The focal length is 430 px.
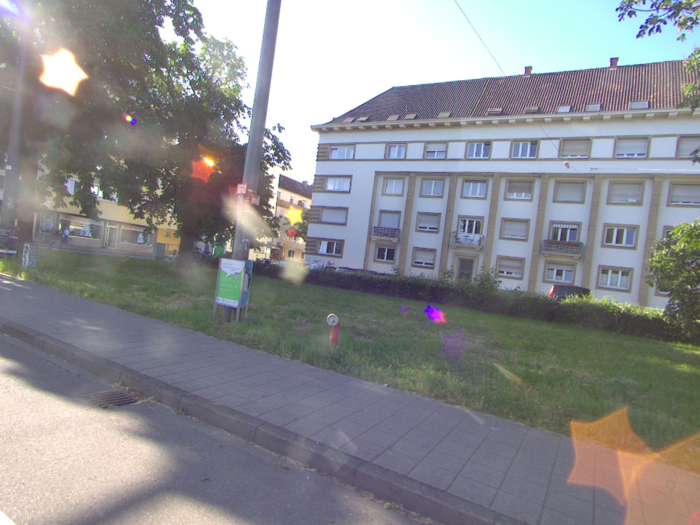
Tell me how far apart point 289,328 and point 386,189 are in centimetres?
3483

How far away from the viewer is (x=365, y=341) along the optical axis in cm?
867

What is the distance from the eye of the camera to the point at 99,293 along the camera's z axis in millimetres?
9591

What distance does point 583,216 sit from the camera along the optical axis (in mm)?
33661

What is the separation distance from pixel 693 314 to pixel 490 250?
26.0m

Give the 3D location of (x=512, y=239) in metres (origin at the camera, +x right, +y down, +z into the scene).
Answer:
(13.50, -1.87, 35.98)

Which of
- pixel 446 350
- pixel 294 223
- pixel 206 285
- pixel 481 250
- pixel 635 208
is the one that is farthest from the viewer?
pixel 294 223

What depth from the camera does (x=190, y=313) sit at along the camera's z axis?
836 centimetres

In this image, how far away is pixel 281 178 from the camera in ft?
252

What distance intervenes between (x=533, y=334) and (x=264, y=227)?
22414 millimetres

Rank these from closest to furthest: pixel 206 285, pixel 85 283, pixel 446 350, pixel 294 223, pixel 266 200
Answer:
pixel 446 350 < pixel 85 283 < pixel 206 285 < pixel 266 200 < pixel 294 223

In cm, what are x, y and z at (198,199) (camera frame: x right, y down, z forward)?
(-793, -316, 2254)

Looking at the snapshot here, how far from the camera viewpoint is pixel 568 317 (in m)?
18.9

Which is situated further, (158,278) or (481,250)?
(481,250)

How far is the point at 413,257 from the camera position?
1567 inches

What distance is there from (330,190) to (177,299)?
115 ft

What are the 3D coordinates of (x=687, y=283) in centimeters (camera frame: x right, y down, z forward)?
(820, 49, 1057)

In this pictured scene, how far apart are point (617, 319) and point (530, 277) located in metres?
17.2

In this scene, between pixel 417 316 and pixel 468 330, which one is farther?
pixel 417 316

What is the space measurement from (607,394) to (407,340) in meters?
4.00

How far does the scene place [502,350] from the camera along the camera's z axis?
943 cm

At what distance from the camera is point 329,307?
13.5 metres

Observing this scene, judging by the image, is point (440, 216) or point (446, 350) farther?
point (440, 216)
